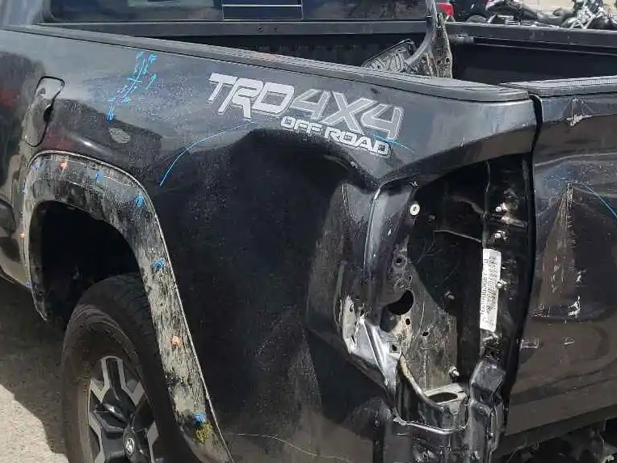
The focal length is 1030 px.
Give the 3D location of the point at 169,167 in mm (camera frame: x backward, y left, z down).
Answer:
(-2446, 323, -151)

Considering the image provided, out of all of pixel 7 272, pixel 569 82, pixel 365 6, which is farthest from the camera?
pixel 365 6

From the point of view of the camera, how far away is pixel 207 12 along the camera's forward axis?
3783 millimetres

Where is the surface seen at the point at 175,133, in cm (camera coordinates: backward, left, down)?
(-246, 31, -23)

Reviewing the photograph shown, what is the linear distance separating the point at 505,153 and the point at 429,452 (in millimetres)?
583

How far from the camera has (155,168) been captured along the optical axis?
2.49 m

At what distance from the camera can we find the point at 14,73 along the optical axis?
10.8ft

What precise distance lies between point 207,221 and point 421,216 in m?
0.56

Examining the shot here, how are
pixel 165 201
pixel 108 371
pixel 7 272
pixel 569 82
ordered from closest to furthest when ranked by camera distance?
1. pixel 569 82
2. pixel 165 201
3. pixel 108 371
4. pixel 7 272

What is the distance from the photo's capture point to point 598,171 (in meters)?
2.00

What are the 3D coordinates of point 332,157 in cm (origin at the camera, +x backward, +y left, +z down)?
(-204, -5, -15)

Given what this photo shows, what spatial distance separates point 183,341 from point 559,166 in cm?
96

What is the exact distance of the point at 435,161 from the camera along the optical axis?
188 centimetres

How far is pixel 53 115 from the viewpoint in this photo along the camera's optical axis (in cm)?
300

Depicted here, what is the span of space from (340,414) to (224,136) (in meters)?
0.68

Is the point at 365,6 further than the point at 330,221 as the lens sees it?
Yes

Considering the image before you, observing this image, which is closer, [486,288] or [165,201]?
[486,288]

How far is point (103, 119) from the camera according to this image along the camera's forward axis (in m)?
2.75

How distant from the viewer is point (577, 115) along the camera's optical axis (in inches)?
76.1

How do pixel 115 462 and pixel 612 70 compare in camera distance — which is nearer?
pixel 115 462

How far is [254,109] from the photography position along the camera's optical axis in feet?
7.43

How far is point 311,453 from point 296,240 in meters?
0.44

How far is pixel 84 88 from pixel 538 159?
1456mm
